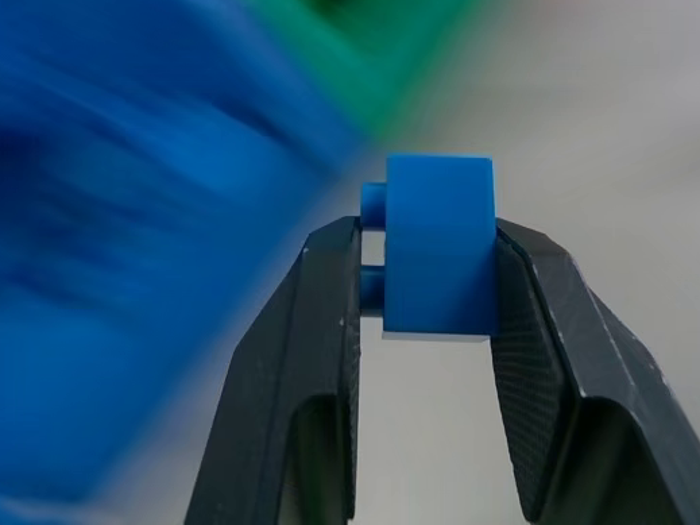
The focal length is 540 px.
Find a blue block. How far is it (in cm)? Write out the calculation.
Pixel: (440, 197)
Opposite edges: (427, 156), (430, 332)
Apparent size = sqrt((430 - 427)**2 + (332 - 156)**2) = 176 px
Actual size ~ 2.9 cm
Distance from the camera = focal length * actual size / apparent size = 540 * 2.9 / 176 = 8.9 cm
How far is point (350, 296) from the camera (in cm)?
7.0
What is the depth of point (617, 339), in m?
0.063
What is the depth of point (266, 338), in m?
0.066
